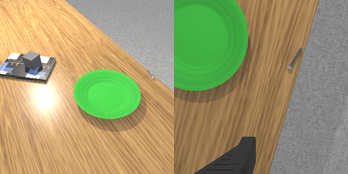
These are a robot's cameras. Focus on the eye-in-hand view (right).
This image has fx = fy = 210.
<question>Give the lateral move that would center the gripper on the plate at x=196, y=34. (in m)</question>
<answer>Left 0.181 m.</answer>
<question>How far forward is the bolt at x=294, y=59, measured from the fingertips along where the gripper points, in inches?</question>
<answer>10.8 in.</answer>
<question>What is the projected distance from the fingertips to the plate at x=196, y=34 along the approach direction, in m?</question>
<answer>0.282 m.</answer>
